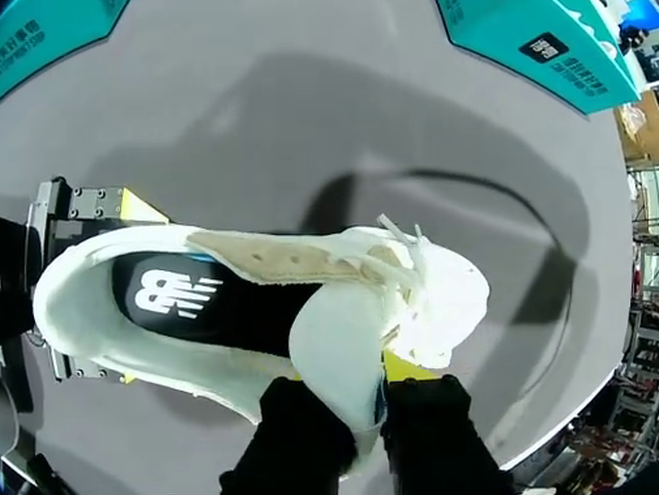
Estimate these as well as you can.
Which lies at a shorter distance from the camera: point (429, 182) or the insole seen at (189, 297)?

The insole seen at (189, 297).

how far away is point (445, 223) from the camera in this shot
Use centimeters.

Approximately 23.6 cm.

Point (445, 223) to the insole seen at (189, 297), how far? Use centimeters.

Approximately 21.5 cm.

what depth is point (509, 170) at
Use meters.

Approximately 0.256 m.

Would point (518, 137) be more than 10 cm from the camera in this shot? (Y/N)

Y.

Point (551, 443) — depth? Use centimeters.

Approximately 138.7 cm.

